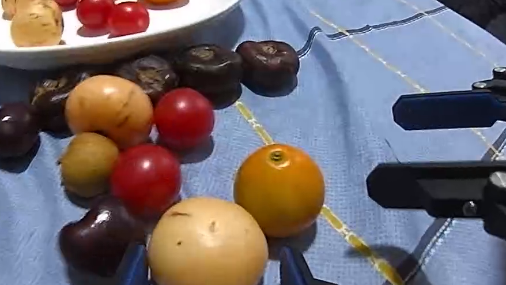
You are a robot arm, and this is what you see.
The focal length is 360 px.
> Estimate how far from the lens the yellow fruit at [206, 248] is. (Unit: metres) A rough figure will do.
0.11 m
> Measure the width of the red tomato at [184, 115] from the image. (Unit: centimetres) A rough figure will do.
3 cm
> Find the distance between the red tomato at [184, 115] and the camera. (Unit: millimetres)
167 mm
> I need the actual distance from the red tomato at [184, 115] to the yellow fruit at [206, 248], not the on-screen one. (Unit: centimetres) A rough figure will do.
8 cm
